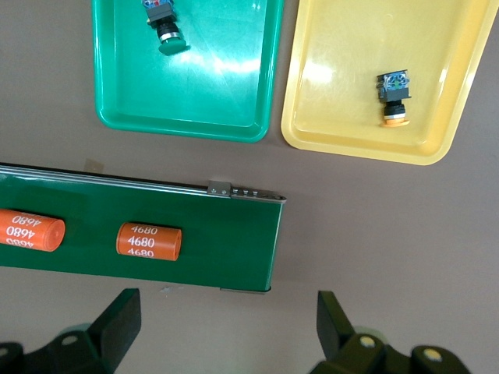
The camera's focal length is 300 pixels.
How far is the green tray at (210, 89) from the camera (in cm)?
42.2
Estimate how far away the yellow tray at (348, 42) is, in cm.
43.7
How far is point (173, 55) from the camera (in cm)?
43.6
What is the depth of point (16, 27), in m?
0.42
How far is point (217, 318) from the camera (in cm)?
57.8
